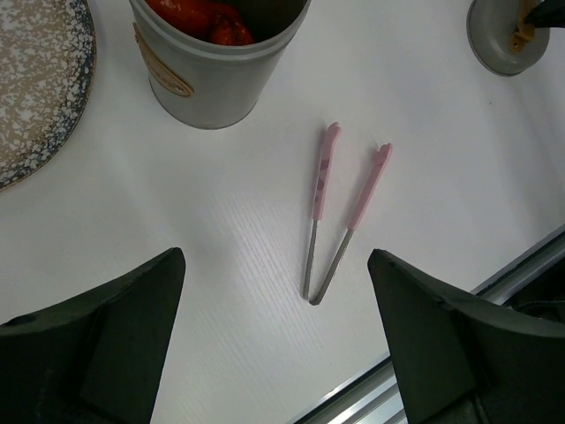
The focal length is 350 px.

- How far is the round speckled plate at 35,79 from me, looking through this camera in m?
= 0.280
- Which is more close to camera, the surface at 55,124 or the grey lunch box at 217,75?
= grey lunch box at 217,75
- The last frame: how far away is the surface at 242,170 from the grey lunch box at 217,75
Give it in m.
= 0.131
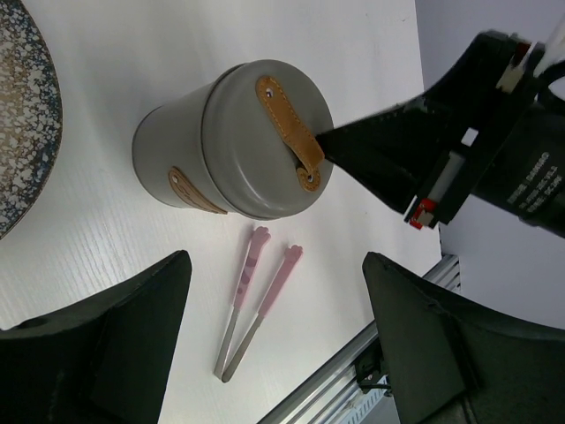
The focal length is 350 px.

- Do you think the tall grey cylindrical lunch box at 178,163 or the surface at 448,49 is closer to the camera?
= tall grey cylindrical lunch box at 178,163
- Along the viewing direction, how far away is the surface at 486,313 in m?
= 0.083
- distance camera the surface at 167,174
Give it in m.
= 0.265
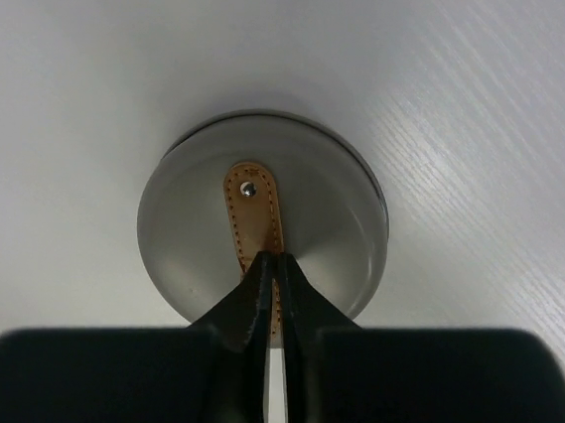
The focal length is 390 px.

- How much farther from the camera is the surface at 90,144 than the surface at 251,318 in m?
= 0.086
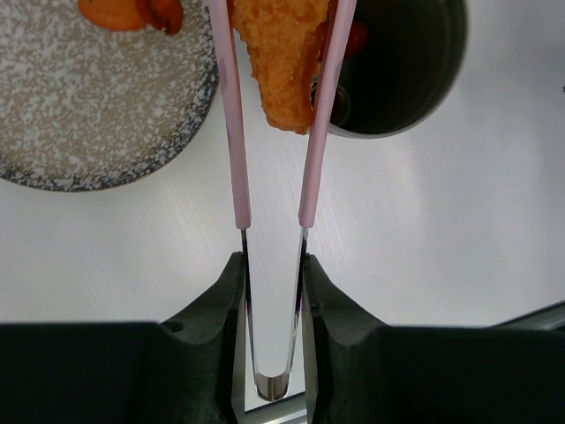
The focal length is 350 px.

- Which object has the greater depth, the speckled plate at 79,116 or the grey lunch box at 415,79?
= speckled plate
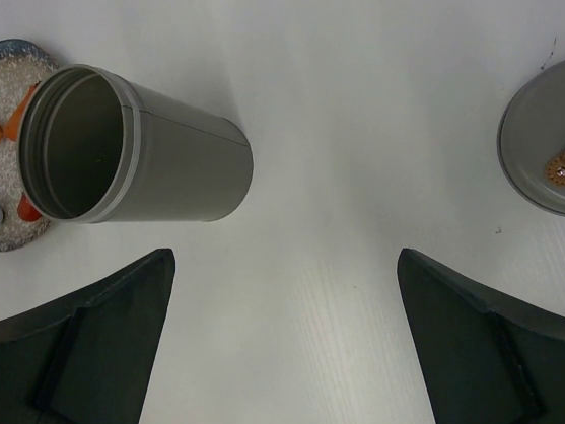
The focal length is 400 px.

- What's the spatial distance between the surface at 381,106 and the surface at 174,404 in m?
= 0.356
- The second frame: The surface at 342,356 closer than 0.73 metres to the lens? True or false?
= true
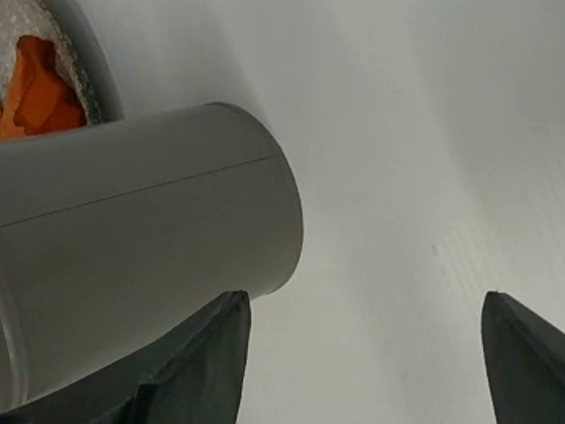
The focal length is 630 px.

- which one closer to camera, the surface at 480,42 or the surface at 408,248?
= surface at 480,42
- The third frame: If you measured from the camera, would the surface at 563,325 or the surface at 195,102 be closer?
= surface at 195,102
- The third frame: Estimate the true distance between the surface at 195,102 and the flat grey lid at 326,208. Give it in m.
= 0.068
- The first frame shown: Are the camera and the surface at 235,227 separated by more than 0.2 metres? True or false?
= true
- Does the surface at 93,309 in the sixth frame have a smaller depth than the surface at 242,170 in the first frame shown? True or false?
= true
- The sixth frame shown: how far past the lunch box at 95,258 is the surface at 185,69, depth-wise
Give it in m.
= 0.099
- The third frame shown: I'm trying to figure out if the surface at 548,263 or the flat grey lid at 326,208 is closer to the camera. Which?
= flat grey lid at 326,208
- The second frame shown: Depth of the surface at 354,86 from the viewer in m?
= 0.525
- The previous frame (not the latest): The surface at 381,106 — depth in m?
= 0.327
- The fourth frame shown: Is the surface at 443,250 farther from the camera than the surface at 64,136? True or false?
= true
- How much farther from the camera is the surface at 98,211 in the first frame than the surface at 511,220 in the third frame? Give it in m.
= 0.135
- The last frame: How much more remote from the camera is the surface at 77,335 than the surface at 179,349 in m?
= 0.130
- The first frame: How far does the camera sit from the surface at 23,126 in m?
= 0.276
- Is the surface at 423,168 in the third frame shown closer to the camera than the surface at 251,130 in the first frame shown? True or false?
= true
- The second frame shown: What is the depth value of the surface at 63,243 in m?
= 0.286
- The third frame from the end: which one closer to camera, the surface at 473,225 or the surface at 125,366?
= surface at 125,366
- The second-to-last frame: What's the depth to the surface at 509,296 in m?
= 0.097
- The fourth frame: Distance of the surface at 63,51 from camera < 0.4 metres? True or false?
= true
